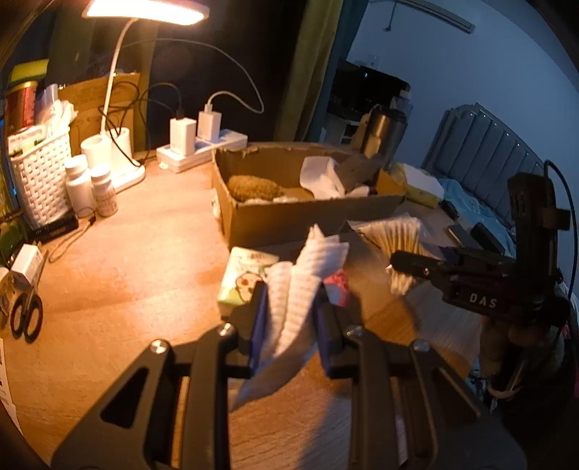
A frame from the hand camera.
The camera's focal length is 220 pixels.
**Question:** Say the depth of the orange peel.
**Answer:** This photo doesn't show any orange peel.

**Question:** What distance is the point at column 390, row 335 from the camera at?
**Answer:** Depth: 19.3 cm.

